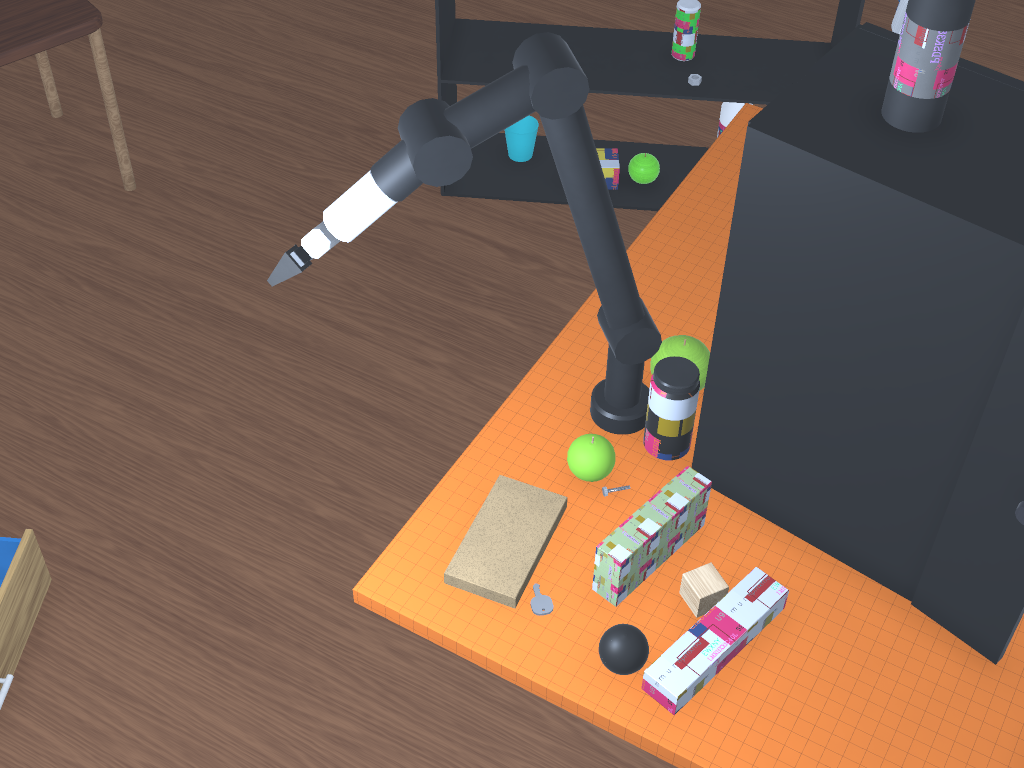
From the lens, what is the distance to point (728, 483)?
68.11 inches

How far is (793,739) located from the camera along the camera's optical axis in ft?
4.956

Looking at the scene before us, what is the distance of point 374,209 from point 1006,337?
643 mm

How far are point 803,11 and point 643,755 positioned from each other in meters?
2.396

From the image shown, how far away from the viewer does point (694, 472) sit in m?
1.663

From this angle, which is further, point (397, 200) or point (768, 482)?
point (768, 482)

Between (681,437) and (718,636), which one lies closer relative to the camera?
(718,636)

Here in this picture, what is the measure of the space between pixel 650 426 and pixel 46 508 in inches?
54.09

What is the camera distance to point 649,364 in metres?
1.911

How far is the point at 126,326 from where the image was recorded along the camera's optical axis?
2964mm

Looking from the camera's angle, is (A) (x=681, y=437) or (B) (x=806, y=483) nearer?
(B) (x=806, y=483)

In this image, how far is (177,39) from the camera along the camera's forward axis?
12.295 feet

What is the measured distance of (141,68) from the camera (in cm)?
364.8

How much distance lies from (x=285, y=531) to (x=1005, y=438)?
152.4 cm

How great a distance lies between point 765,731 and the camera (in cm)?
151.7

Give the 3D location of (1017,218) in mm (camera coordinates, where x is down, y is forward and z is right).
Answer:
(-154, 1287, 471)

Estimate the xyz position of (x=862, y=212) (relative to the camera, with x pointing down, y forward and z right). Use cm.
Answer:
(-16.8, 135.3, 34.3)
